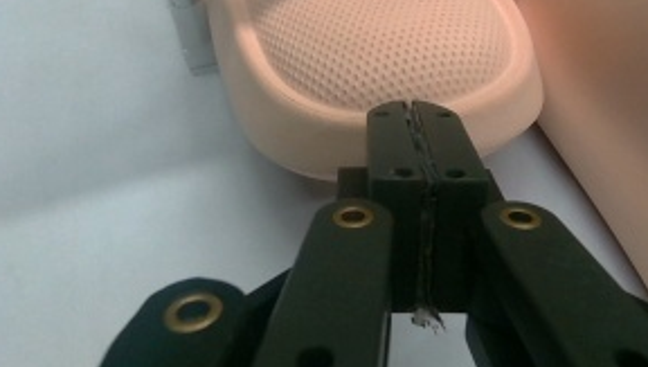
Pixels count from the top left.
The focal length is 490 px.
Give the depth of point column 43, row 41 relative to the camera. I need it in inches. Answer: Close to 7.6 in.
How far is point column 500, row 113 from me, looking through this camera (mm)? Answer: Roughly 120 mm from the viewpoint.
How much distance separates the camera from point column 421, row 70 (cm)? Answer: Its depth is about 12.1 cm.
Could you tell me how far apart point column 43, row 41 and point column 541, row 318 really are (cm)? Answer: 20.1 cm
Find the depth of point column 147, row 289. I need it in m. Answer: It's roughly 0.139 m from the lens.
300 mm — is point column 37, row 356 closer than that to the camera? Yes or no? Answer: Yes
